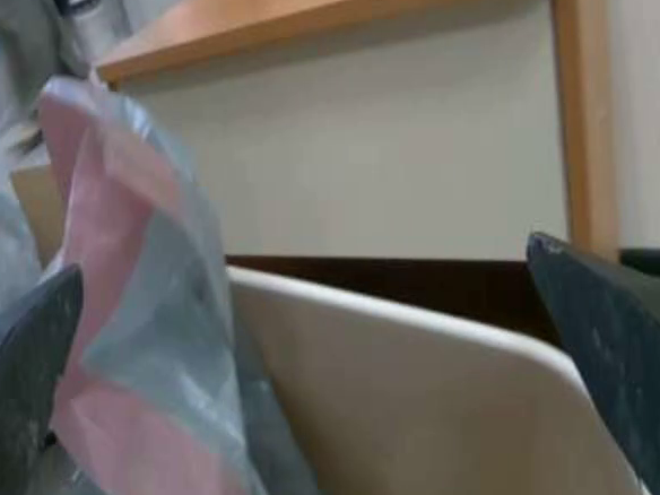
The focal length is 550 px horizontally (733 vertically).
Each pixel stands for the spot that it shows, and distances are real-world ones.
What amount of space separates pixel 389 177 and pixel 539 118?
113 millimetres

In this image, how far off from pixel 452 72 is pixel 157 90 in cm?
25.4

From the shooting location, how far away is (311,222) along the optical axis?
488mm

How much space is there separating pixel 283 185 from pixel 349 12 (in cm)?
14.9

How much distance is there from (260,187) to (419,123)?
0.15 meters

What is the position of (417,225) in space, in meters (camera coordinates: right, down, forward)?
(0.068, -0.014, 0.450)

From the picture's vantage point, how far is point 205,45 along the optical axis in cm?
42.8

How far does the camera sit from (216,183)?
0.51 m

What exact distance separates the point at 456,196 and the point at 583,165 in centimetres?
8.6

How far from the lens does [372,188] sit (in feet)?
1.47

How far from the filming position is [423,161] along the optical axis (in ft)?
1.38

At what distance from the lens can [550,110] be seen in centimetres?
37.1

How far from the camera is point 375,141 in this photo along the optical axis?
0.43m

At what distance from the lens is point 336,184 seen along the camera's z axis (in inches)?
18.15

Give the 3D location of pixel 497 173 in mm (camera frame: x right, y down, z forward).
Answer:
(117, -40, 405)

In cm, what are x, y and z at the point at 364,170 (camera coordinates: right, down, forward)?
(2.6, -4.7, 44.3)

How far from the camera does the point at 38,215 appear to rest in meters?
1.13

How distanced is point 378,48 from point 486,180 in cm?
10.6
